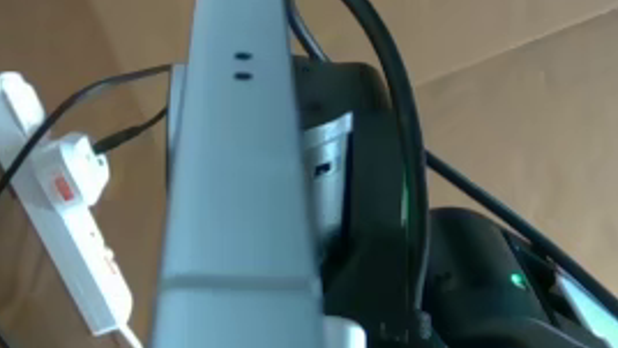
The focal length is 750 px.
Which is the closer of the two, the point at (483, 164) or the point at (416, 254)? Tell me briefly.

The closer one is the point at (416, 254).

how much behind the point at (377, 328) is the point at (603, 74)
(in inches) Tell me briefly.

30.5 inches farther.

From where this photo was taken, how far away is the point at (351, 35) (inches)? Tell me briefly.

The depth is 36.1 inches.

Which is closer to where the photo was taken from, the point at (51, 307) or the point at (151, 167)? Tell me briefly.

The point at (51, 307), by the look of it.

